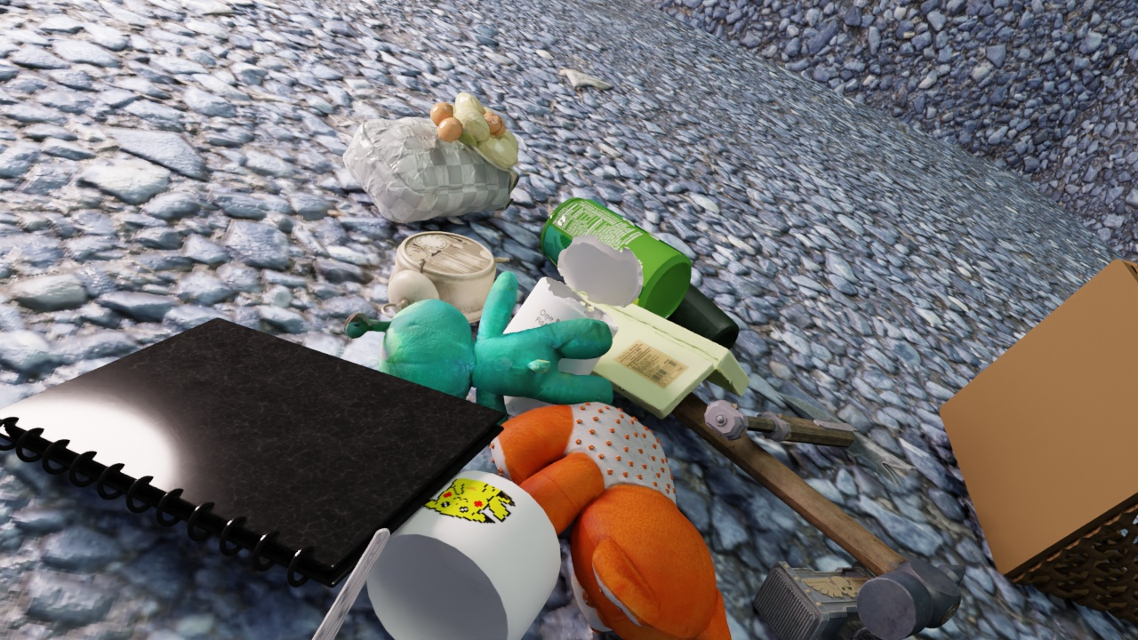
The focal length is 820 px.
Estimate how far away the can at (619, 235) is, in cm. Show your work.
Edges: (547, 219), (687, 289)
Actual size: about 15.9 cm
Size in pixels = sqrt((687 - 547)^2 + (289 - 219)^2) = 157 px
Distance = focal length * actual size / size in pixels = 820 * 15.9 / 157 = 83.0 cm
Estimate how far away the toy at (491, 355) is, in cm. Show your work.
Edges: (381, 355), (612, 337)
Actual size: about 16.3 cm
Size in pixels = sqrt((612 - 381)^2 + (355 - 337)^2) = 232 px
Distance = focal length * actual size / size in pixels = 820 * 16.3 / 232 = 57.6 cm
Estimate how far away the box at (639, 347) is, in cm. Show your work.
Edges: (531, 294), (741, 395)
Actual size: about 20.4 cm
Size in pixels = sqrt((741 - 531)^2 + (395 - 294)^2) = 233 px
Distance = focal length * actual size / size in pixels = 820 * 20.4 / 233 = 71.8 cm
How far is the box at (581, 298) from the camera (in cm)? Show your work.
Edges: (626, 249), (510, 415)
Actual size: about 16.0 cm
Size in pixels = sqrt((626 - 510)^2 + (415 - 249)^2) = 203 px
Distance = focal length * actual size / size in pixels = 820 * 16.0 / 203 = 64.6 cm
